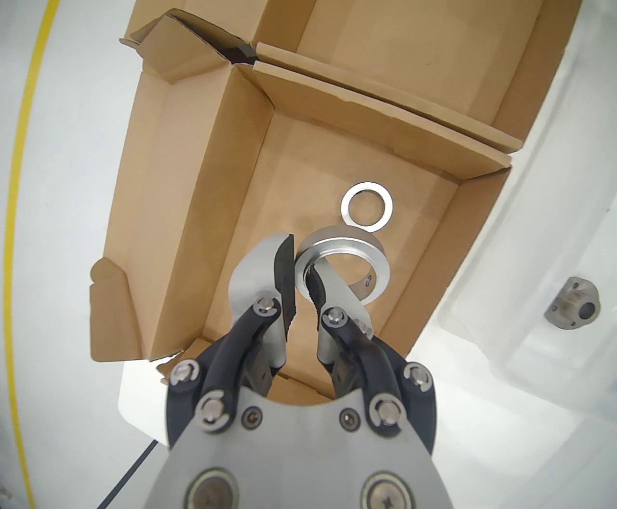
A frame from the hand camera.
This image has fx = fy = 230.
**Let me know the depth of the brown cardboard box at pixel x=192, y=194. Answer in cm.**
The brown cardboard box at pixel x=192, y=194 appears at a camera distance of 20.4 cm.

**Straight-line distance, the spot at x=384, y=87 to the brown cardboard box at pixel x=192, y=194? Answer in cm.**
The actual distance between the spot at x=384, y=87 and the brown cardboard box at pixel x=192, y=194 is close to 17.5 cm.

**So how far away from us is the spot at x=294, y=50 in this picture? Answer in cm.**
The depth of the spot at x=294, y=50 is 21.6 cm.

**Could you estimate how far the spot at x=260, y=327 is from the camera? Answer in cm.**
Judging by eye, the spot at x=260, y=327 is 7.9 cm from the camera.

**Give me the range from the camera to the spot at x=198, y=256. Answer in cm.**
In camera coordinates, the spot at x=198, y=256 has a depth of 24.1 cm.

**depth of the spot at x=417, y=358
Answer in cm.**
From the lens, the spot at x=417, y=358 is about 26.0 cm away.

